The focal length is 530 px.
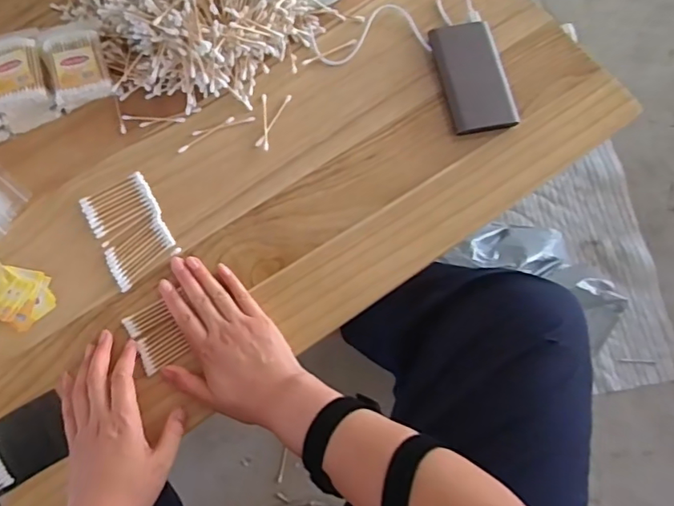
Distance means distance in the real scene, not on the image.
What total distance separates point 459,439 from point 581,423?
11.3cm

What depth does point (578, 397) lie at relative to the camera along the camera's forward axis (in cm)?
50.7

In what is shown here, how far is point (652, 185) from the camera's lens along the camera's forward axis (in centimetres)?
123.2

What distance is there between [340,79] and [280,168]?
0.428ft

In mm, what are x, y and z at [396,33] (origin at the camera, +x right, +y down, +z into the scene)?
(66, -259, 631)

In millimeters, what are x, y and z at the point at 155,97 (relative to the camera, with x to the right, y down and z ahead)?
(-205, -175, 569)

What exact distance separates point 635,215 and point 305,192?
0.890 meters

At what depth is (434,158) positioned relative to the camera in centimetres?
59.5

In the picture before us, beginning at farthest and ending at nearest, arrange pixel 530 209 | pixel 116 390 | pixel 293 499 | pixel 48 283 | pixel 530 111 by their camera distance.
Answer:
pixel 530 209 → pixel 293 499 → pixel 530 111 → pixel 48 283 → pixel 116 390

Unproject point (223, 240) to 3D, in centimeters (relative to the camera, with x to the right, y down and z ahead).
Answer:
(-12.1, -1.3, 54.6)

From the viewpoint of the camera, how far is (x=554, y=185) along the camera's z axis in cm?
117.9

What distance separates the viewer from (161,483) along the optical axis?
1.463 feet

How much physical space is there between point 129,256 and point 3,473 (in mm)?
232

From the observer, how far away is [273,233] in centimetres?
55.2

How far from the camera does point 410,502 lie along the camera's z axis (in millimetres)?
348

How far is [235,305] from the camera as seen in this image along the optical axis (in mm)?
513

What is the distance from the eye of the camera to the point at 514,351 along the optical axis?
49.2 cm

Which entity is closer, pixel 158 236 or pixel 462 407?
pixel 462 407

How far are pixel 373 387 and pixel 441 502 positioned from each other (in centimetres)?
58.9

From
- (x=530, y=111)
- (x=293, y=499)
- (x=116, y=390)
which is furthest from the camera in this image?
(x=293, y=499)

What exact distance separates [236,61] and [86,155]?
195 millimetres

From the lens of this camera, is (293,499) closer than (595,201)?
Yes

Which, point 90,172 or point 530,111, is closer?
point 90,172
